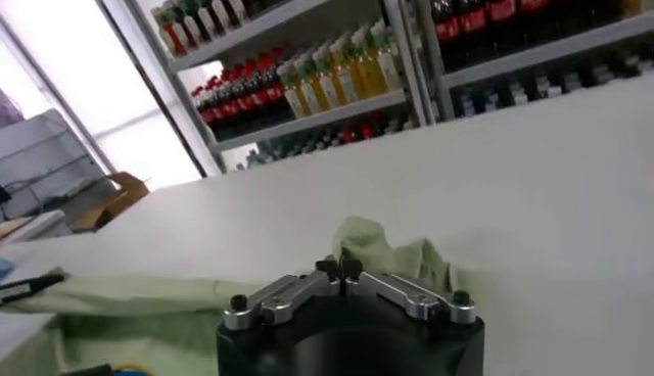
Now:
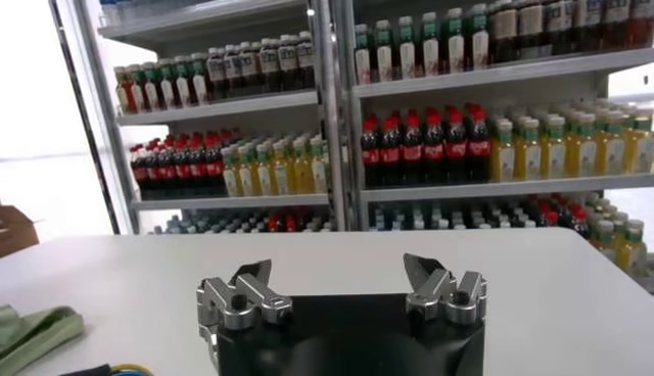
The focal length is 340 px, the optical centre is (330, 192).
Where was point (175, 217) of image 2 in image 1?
[252, 151]
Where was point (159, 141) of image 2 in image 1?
[216, 78]
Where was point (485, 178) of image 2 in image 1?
[615, 15]
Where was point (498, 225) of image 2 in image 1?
[636, 75]
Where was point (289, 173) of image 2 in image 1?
[354, 76]
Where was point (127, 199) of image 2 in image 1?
[207, 144]
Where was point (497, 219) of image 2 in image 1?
[634, 68]
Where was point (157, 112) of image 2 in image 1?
[204, 47]
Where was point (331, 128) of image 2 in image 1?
[391, 9]
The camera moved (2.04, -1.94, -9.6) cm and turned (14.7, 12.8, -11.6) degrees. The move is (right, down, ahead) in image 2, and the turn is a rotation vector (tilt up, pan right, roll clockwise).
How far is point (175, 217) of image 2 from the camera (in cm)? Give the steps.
Same point in image 1: (252, 151)
Lens distortion: small
With the camera's turn undone = (252, 151) rotated by (-14.7, -12.8, 11.6) degrees = (169, 214)
Disparity in x = 169 - 175 = -6 px, too small to triangulate
Estimated depth ≈ 161.0 cm
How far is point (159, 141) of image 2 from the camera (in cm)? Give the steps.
Same point in image 1: (216, 78)
Lens distortion: small
With the camera's turn undone = (216, 78) rotated by (-14.7, -12.8, 11.6) degrees = (152, 134)
Disparity in x = 152 - 159 = -7 px, too small to triangulate
Estimated depth ≈ 149.6 cm
